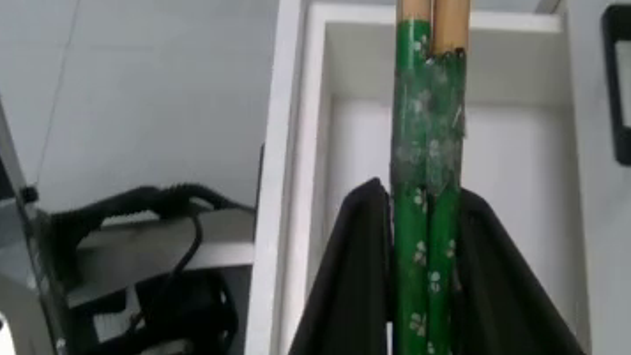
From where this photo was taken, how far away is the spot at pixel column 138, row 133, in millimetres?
Roughly 1066 mm
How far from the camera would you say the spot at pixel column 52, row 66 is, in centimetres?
Roughly 113.9 cm
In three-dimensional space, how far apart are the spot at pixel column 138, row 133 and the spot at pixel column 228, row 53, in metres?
Roughly 0.218 m
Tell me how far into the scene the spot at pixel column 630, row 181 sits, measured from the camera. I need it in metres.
Roughly 0.327 m
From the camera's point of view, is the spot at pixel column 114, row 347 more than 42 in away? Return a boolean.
False
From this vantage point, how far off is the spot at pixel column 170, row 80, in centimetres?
Roughly 109.5 cm
